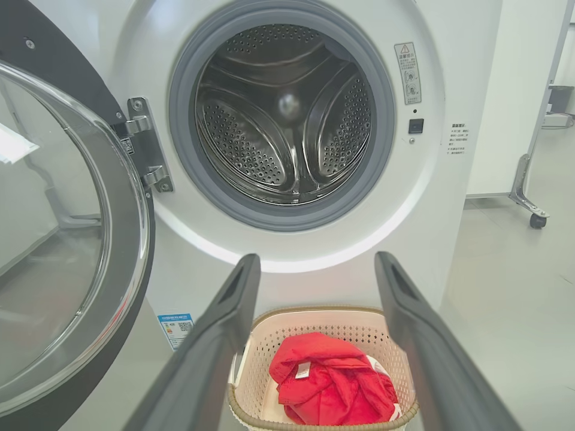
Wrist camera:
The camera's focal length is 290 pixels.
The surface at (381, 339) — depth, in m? ~0.495 m
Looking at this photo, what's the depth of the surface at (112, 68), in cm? ~41.0 cm
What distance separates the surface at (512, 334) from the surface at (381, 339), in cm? ~42.4 cm
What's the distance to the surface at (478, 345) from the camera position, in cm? ~62.9 cm
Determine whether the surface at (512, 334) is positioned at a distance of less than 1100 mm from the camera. yes
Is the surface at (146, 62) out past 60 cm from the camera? no
